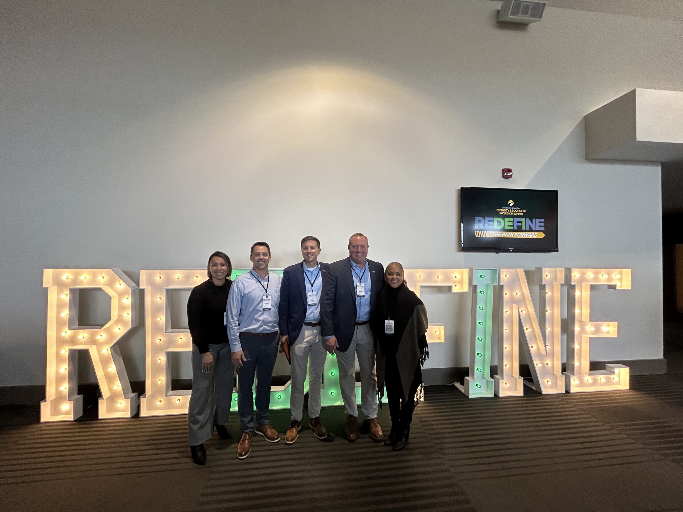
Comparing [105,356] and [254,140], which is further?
[254,140]

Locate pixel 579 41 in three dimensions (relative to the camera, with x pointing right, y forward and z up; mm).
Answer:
(3026, 4027, 2730)

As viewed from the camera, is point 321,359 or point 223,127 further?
point 223,127

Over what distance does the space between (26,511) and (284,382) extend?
203 cm

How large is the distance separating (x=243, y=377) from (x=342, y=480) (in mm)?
1007

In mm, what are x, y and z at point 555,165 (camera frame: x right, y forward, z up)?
(2693, 3992, 1139)

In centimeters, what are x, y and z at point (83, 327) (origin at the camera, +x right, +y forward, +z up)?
(-248, 303, -68)

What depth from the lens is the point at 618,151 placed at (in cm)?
380

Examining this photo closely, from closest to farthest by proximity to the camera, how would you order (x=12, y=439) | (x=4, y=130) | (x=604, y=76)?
1. (x=12, y=439)
2. (x=4, y=130)
3. (x=604, y=76)

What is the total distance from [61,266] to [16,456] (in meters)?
1.72

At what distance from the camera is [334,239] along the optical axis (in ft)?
11.8

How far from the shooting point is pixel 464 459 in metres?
2.30

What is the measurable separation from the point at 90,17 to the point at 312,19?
2342mm

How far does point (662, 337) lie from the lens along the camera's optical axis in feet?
13.9

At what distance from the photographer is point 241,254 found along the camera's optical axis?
11.4ft

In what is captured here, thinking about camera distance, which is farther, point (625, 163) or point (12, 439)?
point (625, 163)

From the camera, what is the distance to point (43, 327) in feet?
10.7

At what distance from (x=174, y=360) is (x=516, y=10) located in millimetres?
5585

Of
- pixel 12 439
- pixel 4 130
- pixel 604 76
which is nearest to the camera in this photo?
pixel 12 439

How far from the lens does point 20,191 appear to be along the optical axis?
3.25 metres

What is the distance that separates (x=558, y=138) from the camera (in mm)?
3996

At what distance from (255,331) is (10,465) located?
1959 mm

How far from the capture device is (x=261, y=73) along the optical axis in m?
3.54
